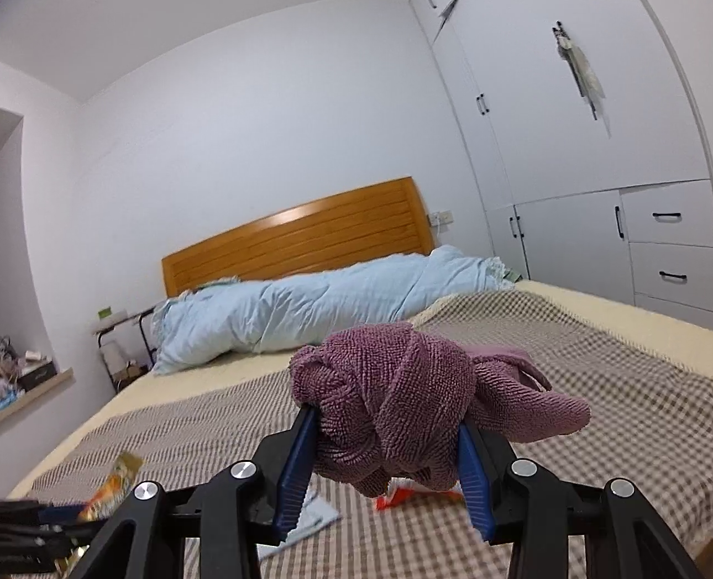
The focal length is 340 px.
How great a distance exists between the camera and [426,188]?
2.169m

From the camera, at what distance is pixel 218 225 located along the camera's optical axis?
2112 millimetres

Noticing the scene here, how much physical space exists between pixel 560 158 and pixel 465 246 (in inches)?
41.55

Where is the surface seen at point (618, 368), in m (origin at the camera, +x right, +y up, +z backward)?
(0.393, -0.113, -0.392)

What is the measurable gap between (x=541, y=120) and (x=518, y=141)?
259 millimetres

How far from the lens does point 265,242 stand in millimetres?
2087

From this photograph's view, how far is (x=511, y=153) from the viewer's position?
1.615 m

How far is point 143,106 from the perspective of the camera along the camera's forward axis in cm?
198.2

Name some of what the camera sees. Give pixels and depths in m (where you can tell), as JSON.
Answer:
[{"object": "orange-brown slatted wooden headboard", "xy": [299, 239], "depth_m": 2.093}, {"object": "cluttered windowsill", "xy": [6, 388]}, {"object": "brown-and-white checked cotton blanket", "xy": [636, 394], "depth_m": 0.319}]

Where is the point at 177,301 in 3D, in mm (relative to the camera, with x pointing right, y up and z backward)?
(-888, -43, -1519)

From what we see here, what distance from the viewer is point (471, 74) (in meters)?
1.670

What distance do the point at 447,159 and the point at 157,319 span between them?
79.15 inches

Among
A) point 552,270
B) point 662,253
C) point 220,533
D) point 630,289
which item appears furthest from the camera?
point 552,270

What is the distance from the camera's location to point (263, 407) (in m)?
0.704

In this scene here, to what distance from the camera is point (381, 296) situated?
3.359ft

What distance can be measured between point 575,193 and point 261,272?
179.1 cm

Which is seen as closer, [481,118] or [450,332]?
[450,332]

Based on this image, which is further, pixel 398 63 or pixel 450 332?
pixel 398 63
